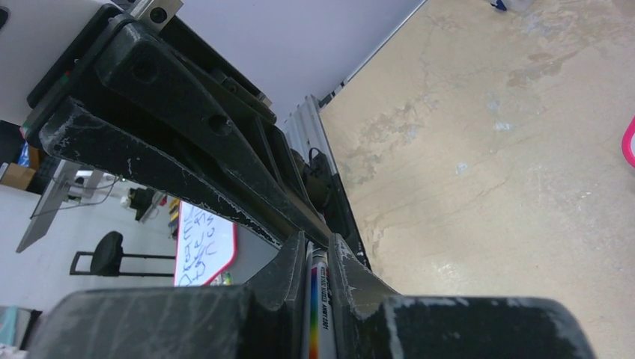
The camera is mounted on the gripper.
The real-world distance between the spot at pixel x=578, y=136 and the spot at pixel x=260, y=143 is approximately 34.2 centimetres.
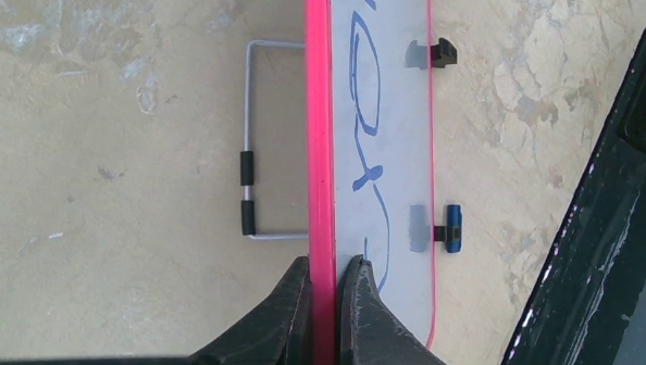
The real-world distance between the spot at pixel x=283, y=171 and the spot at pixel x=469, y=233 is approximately 17.4 centimetres.
